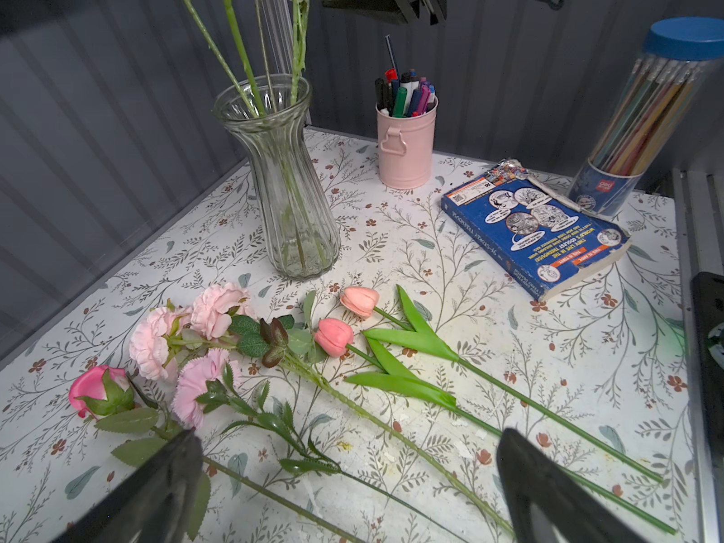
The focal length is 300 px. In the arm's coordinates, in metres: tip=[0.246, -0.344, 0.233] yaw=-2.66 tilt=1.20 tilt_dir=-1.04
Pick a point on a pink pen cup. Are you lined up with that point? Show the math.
Pink pen cup: pixel (404, 134)
Spot straight below the gripper: (380, 518)
Offset right in the image ~ 0.074 m
Offset up in the image ~ 0.412 m
Image right, in the arm's axes = (cos(yaw), sin(yaw)) = (cos(-2.66), sin(-2.66)) = (-0.886, -0.463)
Image up, in the arm's axes = (-sin(yaw), cos(yaw)) = (0.463, -0.886)
Move = offset right * image right + offset up * image up = 0.074 * (-0.886, -0.463) + 0.412 * (0.463, -0.886) = (0.125, -0.399) m
Goal = tip + move = (0.246, -0.344) + (0.125, -0.399) = (0.371, -0.743) m
Distance to move = sqrt(0.125**2 + (-0.399)**2) = 0.418 m
Lined up (within 0.02 m)? 0.418 >= 0.02, so no
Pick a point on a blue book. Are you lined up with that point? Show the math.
Blue book: pixel (552, 244)
Spot straight below the gripper: (380, 518)
Offset right in the image ~ 0.234 m
Offset up in the image ~ 0.248 m
Image right, in the arm's axes = (cos(yaw), sin(yaw)) = (cos(-2.66), sin(-2.66)) = (-0.886, -0.463)
Image up, in the arm's axes = (-sin(yaw), cos(yaw)) = (0.463, -0.886)
Move = offset right * image right + offset up * image up = 0.234 * (-0.886, -0.463) + 0.248 * (0.463, -0.886) = (-0.092, -0.328) m
Goal = tip + move = (0.246, -0.344) + (-0.092, -0.328) = (0.154, -0.672) m
Distance to move = sqrt((-0.092)**2 + (-0.328)**2) = 0.341 m
Lined up (within 0.02 m)? 0.341 >= 0.02, so no
